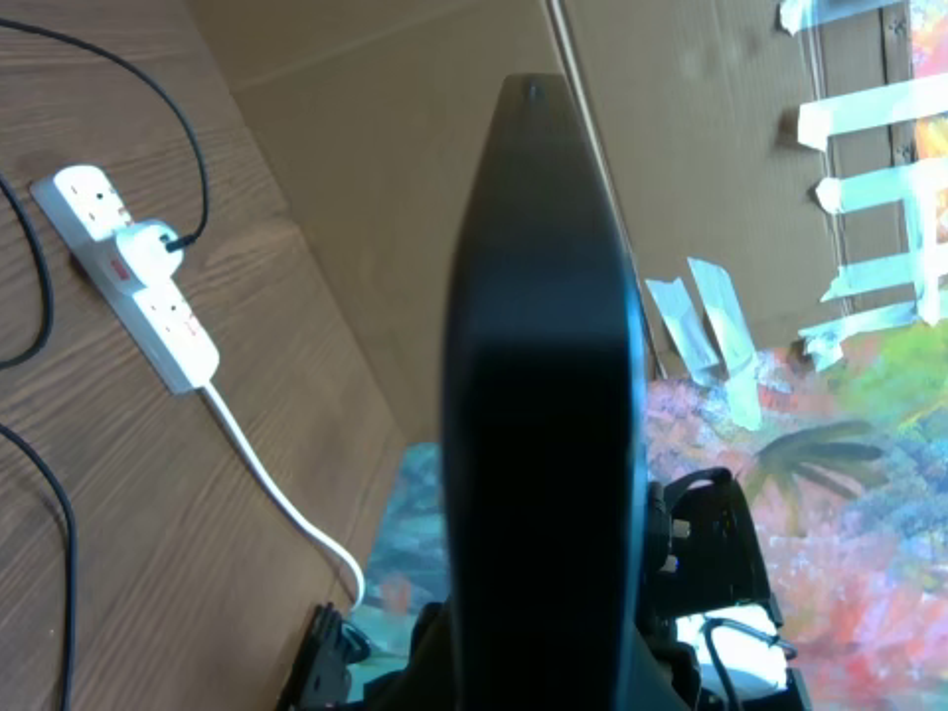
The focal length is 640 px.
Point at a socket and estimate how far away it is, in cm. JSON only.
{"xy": [125, 259], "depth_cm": 51.1}
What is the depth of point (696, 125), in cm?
87.4
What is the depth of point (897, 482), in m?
1.151
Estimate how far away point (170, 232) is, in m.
0.556
